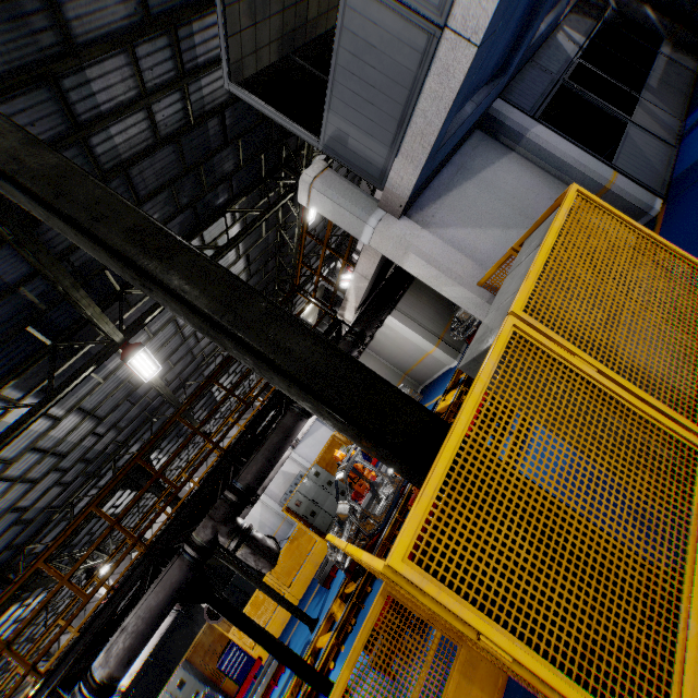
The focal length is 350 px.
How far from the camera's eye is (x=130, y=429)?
46.3 ft

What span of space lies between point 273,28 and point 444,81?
139 inches

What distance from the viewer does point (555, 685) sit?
5.89 feet

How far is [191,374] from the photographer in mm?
15883

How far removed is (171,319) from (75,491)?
26.0 feet

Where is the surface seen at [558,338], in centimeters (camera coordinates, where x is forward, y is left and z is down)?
(272, -164, -8)

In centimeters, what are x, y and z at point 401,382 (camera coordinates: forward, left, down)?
(1652, -250, 157)

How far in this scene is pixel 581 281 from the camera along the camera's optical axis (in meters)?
3.08

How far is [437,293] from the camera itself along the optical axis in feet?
47.9

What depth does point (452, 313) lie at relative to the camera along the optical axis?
14352 mm

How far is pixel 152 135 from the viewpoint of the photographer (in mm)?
7164

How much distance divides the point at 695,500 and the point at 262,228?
1374 cm

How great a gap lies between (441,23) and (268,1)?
3256mm

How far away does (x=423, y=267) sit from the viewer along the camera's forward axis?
5.46m

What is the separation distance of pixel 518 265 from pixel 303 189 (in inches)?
139

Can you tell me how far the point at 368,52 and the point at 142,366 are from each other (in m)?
8.63

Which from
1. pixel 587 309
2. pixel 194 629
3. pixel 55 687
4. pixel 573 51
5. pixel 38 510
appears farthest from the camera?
pixel 194 629

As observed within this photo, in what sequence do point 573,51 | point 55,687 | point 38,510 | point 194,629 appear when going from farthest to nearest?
1. point 194,629
2. point 38,510
3. point 573,51
4. point 55,687

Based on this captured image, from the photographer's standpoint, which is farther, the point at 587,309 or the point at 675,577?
the point at 587,309

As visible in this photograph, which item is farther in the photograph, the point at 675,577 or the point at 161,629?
the point at 161,629

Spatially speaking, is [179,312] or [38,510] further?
[38,510]

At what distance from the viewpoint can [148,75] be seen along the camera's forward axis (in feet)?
21.0

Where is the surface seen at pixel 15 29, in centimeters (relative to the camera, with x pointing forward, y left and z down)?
(457, 436, -418)
